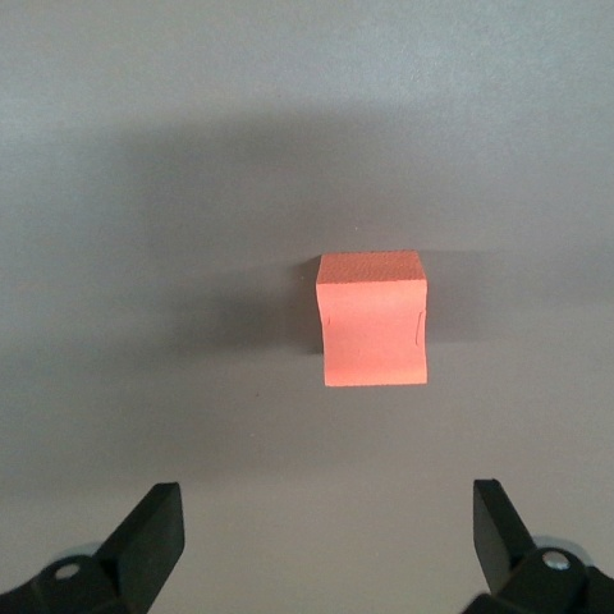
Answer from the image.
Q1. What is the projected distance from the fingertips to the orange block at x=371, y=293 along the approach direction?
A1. Looks like 115 millimetres.

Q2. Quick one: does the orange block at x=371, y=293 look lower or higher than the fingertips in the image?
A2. In the image, the orange block at x=371, y=293 appears higher than the fingertips.

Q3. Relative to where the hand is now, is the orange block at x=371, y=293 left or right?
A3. Hmm, right.

